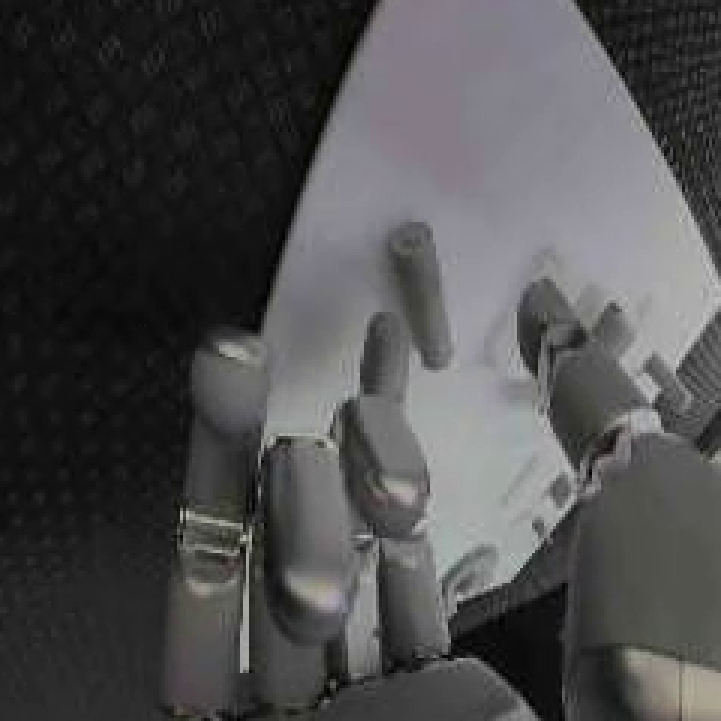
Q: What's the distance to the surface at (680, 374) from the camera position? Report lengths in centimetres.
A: approx. 33.4 centimetres
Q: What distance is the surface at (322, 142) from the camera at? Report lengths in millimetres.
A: approx. 113 millimetres
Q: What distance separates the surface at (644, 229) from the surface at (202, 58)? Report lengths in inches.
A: approx. 8.5 inches
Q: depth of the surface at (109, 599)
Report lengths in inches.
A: approx. 7.2 inches
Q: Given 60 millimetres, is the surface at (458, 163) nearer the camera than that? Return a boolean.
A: false
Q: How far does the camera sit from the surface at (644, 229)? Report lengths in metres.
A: approx. 0.184 metres
